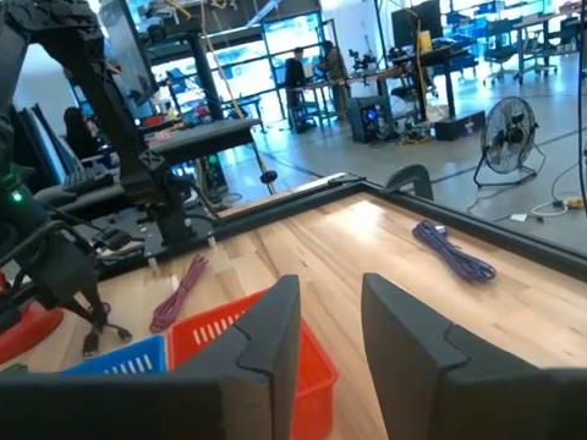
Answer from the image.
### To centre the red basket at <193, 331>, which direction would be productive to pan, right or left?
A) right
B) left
B

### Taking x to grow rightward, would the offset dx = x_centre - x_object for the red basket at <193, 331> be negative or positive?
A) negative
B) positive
B

